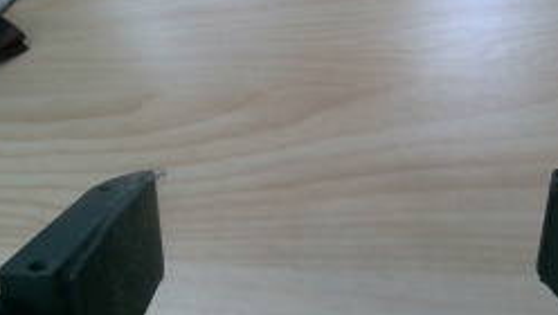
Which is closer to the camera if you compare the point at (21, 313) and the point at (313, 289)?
the point at (21, 313)
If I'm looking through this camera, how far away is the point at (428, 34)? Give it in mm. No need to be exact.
215mm
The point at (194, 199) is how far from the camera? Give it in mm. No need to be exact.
186mm
